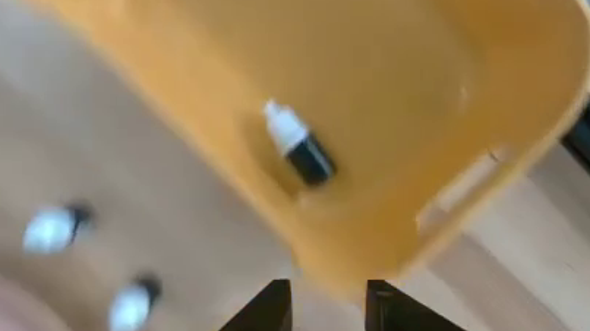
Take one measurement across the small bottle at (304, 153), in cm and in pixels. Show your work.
True size ~ 4.9 cm
Endpoints: (267, 106), (326, 180)
Size in pixels = sqrt((326 - 267)**2 + (180 - 106)**2) = 95 px
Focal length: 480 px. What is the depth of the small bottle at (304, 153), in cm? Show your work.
Depth = focal length * true size / size in pixels = 480 * 4.9 / 95 = 24.8 cm
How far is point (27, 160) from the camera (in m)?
0.259
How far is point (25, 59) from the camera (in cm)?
25.0
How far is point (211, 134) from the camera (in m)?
0.242
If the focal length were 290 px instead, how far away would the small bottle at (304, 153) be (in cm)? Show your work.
Depth = focal length * true size / size in pixels = 290 * 4.9 / 95 = 15.0 cm
